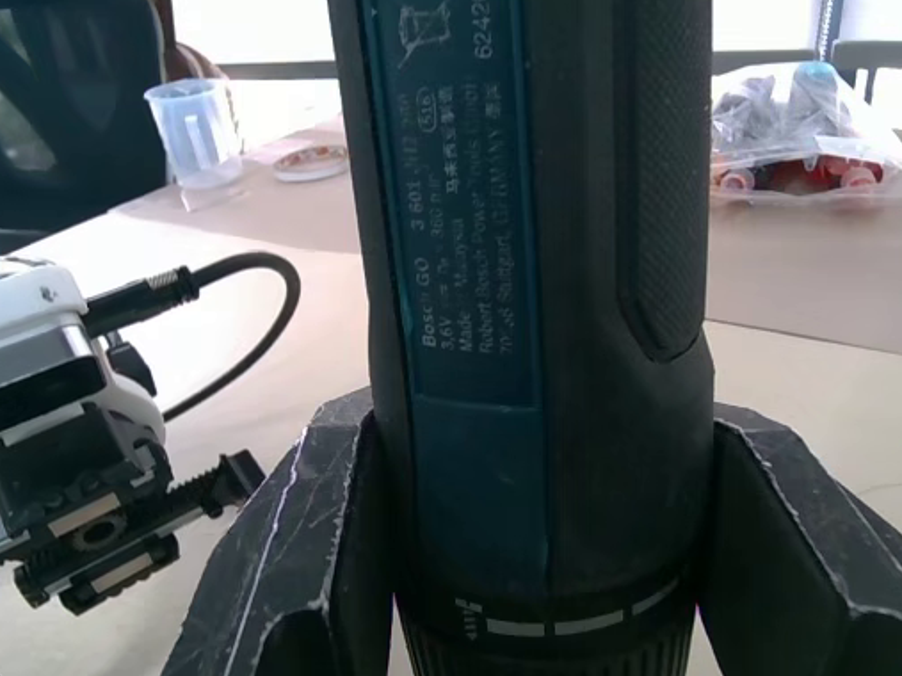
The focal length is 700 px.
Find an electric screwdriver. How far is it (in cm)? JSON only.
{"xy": [523, 50], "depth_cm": 5.7}
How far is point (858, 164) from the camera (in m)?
0.461
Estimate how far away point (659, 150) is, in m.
0.061
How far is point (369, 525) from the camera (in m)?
0.069
